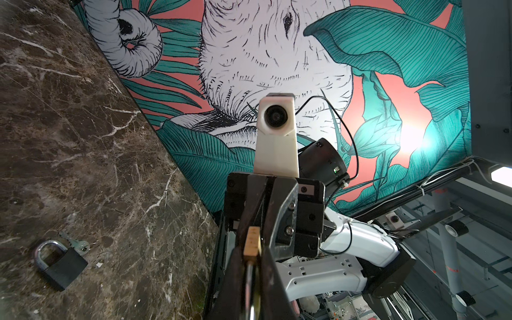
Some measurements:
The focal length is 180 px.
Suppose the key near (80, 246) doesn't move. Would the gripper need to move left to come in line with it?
yes
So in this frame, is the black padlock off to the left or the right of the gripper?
left
